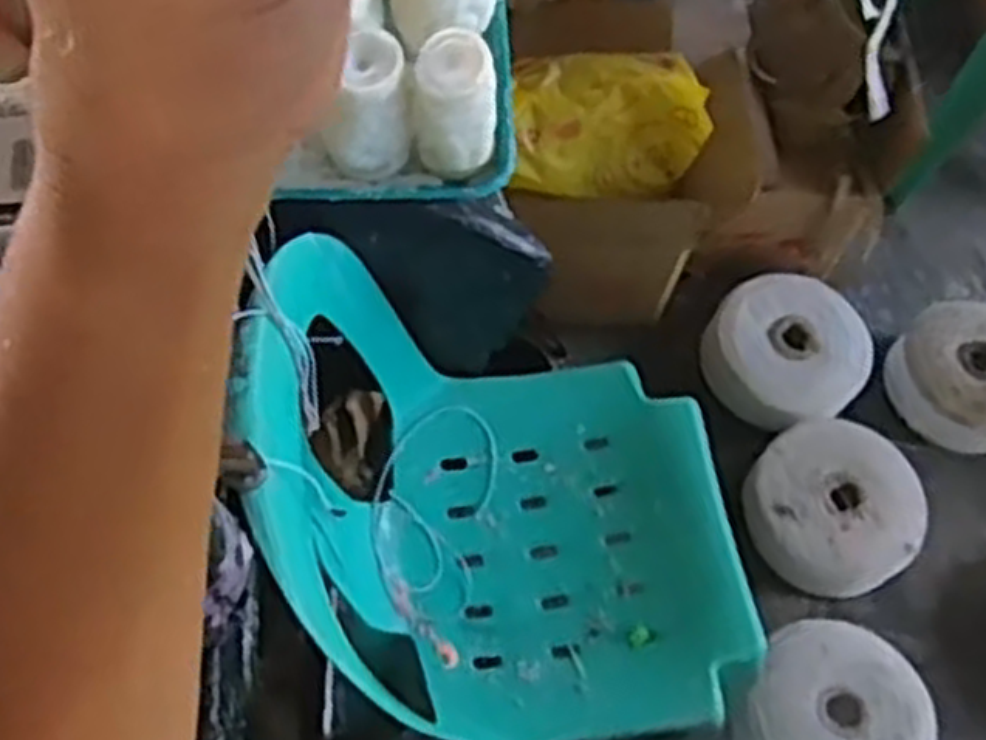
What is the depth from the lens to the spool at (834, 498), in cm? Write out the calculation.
Edges: (742, 509), (928, 509)
Actual size across the line of sight ≈ 23.9 cm
Size in the image = 928 - 742 = 186 px
Focal length ≈ 1160 px
Depth = focal length * actual size / size in the image = 1160 * 23.9 / 186 = 149.1 cm
